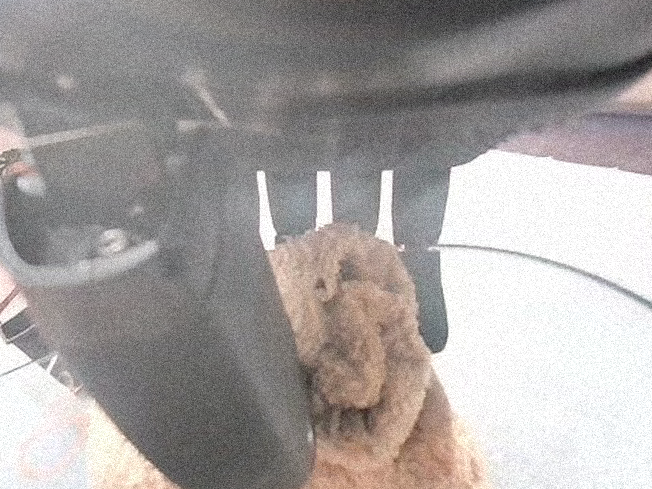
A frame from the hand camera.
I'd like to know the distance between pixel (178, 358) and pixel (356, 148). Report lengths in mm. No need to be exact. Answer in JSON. {"value_mm": 44}
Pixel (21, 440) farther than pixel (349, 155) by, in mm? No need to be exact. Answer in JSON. {"value_mm": 241}
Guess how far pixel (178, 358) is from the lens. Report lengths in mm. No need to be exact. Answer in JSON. {"value_mm": 59}
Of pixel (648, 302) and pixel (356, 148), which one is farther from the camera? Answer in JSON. {"value": "pixel (648, 302)"}
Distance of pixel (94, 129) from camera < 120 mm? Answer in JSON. {"value": true}
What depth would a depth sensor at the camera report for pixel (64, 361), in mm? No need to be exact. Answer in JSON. {"value_mm": 59}
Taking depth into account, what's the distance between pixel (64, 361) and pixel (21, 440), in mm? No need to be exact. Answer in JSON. {"value_mm": 360}
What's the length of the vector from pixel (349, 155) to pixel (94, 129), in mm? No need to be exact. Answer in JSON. {"value_mm": 39}
